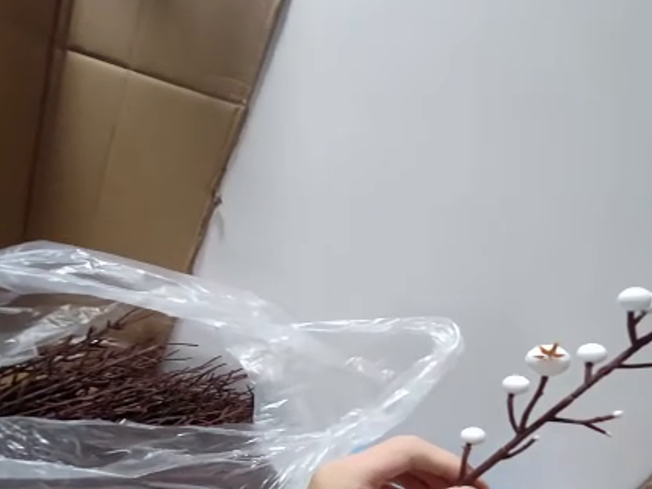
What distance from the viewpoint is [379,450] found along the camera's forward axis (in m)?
0.185

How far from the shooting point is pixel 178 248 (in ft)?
1.738

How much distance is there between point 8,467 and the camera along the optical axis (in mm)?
237

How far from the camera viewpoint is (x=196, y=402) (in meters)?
0.440

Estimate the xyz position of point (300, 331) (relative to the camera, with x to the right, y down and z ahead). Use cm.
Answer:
(-2.2, 9.9, 40.7)

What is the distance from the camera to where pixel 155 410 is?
418mm

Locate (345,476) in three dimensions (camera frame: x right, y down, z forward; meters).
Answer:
(0.007, 0.124, 0.174)

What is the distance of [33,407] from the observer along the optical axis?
42.0 centimetres

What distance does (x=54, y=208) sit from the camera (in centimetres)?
54.2

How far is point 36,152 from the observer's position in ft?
1.743

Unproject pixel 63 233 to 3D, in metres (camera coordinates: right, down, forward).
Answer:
(-0.266, -0.007, 0.543)

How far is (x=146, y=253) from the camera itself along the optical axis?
53.6 cm
